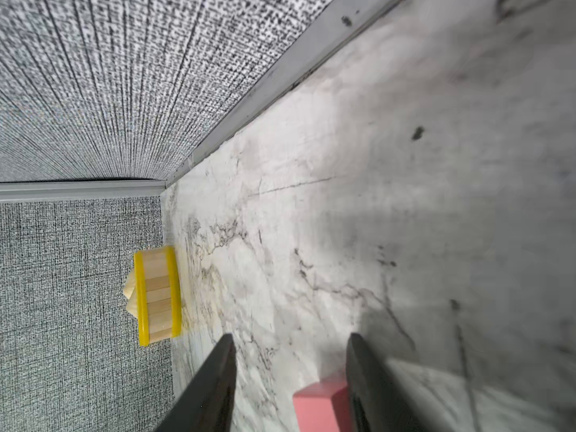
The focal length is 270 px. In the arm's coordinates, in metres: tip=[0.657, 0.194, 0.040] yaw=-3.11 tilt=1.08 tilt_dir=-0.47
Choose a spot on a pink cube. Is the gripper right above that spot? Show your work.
Pink cube: pixel (321, 412)
Going straight down, the gripper lands at: (337, 332)
Offset right in the image ~ 0.007 m (as if seen from straight overhead; perspective puts the point's pixel left of the landing spot)
Offset up in the image ~ -0.020 m
Image right, in the arm's axes = (cos(yaw), sin(yaw)) = (cos(-3.11), sin(-3.11)) = (-1.000, -0.032)
Image up, in the arm's axes = (-sin(yaw), cos(yaw)) = (0.032, -1.000)
Move = offset right * image right + offset up * image up = 0.007 * (-1.000, -0.032) + (-0.020) * (0.032, -1.000) = (-0.008, 0.020) m
Goal = tip + move = (0.657, 0.194) + (-0.008, 0.020) = (0.649, 0.214) m
Distance to move = sqrt((-0.008)**2 + 0.020**2) = 0.022 m
Lined up (within 0.02 m)? 0.022 >= 0.02, so no
